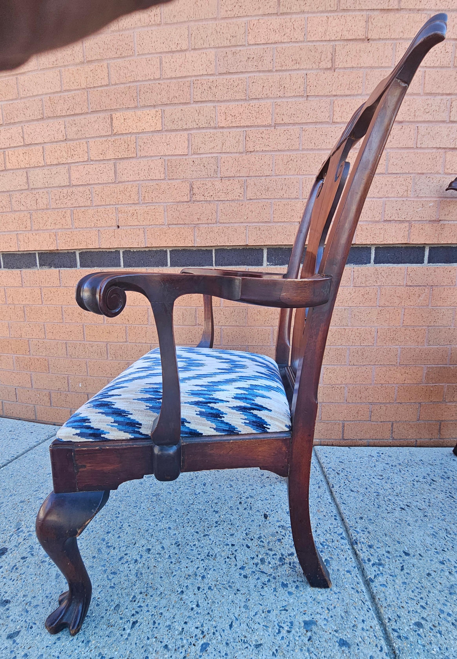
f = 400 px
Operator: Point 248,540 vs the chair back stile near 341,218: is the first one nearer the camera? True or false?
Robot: False
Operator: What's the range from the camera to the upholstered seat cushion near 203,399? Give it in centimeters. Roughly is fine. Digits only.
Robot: 65
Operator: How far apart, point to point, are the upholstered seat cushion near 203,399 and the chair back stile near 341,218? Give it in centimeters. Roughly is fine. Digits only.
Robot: 36
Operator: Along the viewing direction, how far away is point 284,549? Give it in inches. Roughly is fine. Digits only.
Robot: 32
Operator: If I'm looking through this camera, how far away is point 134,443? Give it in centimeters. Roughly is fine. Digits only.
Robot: 62
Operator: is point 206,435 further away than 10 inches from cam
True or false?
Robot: True
